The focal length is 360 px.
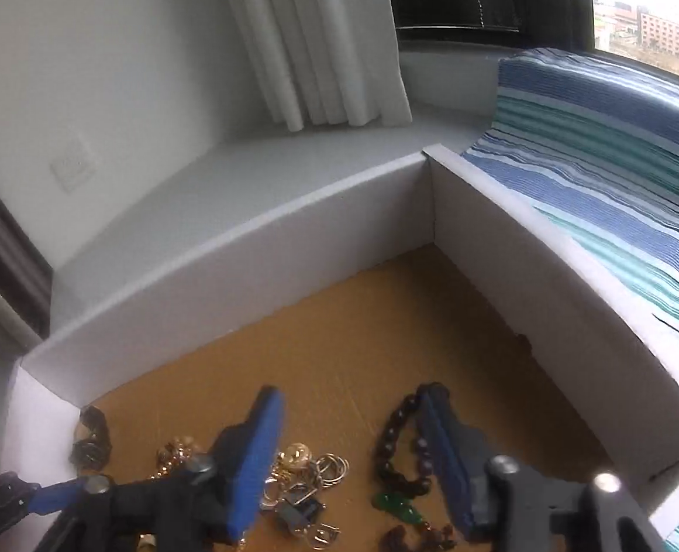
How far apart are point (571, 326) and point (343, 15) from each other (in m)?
0.553

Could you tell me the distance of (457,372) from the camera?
0.257m

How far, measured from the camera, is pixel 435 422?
0.091m

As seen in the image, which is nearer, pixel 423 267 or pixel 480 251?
pixel 480 251

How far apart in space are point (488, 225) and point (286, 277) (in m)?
0.176

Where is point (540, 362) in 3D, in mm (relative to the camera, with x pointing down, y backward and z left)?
(64, -238, -152)

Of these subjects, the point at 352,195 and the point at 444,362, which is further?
the point at 352,195

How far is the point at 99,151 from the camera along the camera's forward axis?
62.5 cm

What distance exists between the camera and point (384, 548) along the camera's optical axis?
0.598ft

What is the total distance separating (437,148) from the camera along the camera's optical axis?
30.2cm

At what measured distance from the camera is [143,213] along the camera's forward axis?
0.659m

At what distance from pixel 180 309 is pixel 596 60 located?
2.135ft

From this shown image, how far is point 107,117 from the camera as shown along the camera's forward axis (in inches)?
23.59

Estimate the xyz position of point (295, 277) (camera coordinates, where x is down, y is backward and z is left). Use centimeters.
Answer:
(0.1, -32.3, 3.9)

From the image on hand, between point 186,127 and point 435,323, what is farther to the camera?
point 186,127

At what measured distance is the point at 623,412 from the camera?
0.513 ft

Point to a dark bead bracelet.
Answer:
(388,451)

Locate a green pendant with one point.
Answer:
(396,506)

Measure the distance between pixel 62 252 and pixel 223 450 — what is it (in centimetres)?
86.6
